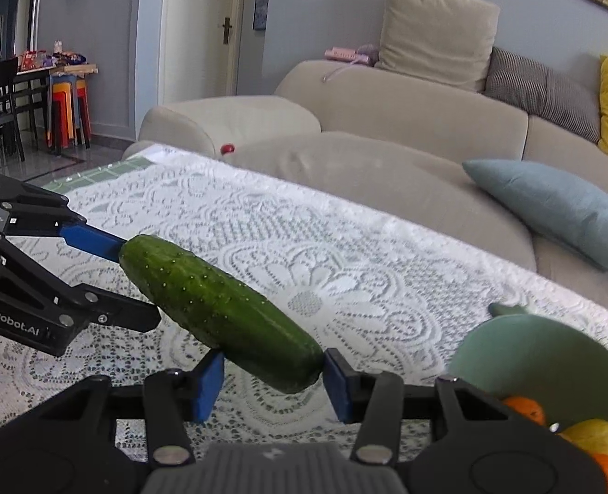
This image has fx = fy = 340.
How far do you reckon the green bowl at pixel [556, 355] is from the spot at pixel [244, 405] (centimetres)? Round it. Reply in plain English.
Measured point to point, the green bowl at pixel [556, 355] and the spot at pixel [244, 405] are 23 cm apart.
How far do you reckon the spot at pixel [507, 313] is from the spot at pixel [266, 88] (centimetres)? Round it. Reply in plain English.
Measured point to point, the spot at pixel [507, 313] and the spot at pixel [266, 88] are 167 cm apart.
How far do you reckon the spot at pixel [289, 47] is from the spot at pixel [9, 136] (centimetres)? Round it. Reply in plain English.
Measured point to point, the spot at pixel [289, 47] and the spot at pixel [9, 136] are 259 cm apart.
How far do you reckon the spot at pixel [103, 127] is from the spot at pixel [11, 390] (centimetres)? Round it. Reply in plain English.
Measured point to point, the spot at pixel [103, 127] and the spot at pixel [11, 390] are 269 cm apart.
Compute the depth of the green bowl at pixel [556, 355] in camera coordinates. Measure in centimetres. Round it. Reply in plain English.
Relative to the camera, the green bowl at pixel [556, 355] sits at a depth of 19 cm.
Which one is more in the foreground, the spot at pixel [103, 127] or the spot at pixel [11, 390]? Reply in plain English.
Between the spot at pixel [103, 127] and the spot at pixel [11, 390], the one more in the foreground is the spot at pixel [11, 390].
